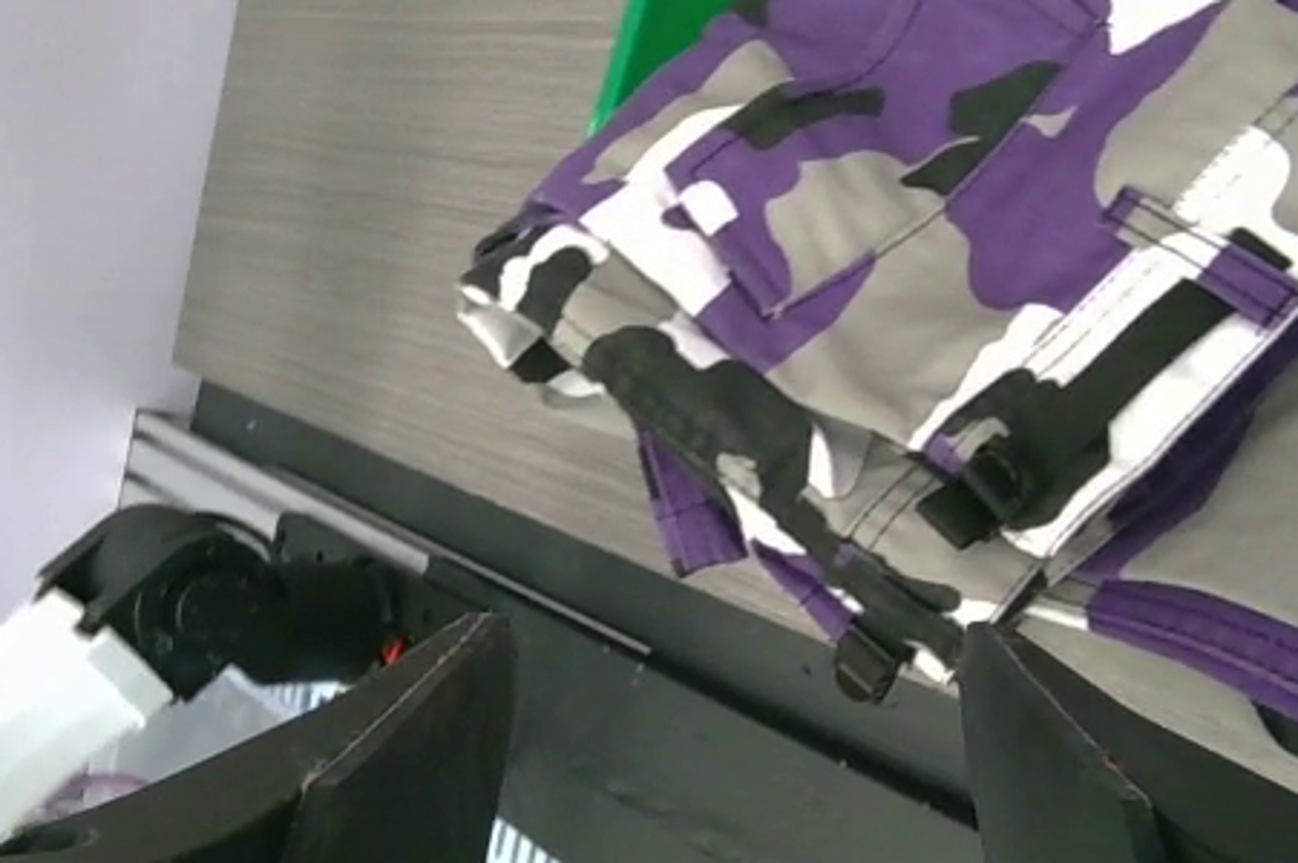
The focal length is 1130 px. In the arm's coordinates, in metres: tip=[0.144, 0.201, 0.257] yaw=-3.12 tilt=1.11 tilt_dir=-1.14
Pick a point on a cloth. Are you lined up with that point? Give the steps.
Cloth: pixel (1072, 263)
Where the gripper would land if lowered straight down: (1114, 643)
Gap right in the picture ≈ -0.014 m
Gap up in the picture ≈ 0.096 m
Picture right, in the arm's axes = (cos(yaw), sin(yaw)) = (cos(-3.12), sin(-3.12)) = (-1.000, -0.022)
Picture up, in the arm's axes = (-sin(yaw), cos(yaw)) = (0.022, -1.000)
Move = gap right × picture right + gap up × picture up = -0.014 × (-1.000, -0.022) + 0.096 × (0.022, -1.000) = (0.016, -0.096) m
Target = tip + move = (0.144, 0.201) + (0.016, -0.096) = (0.160, 0.105) m
Distance to move = √(0.016² + (-0.096)²) = 0.097 m
Lined up (within 0.02 m)? 0.097 ≥ 0.02, so no
